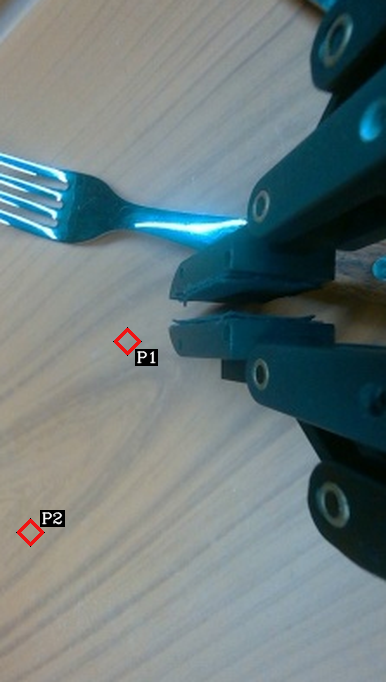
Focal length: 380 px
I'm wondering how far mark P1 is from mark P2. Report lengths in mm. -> 73 mm
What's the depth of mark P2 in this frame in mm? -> 125 mm
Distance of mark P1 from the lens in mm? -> 118 mm
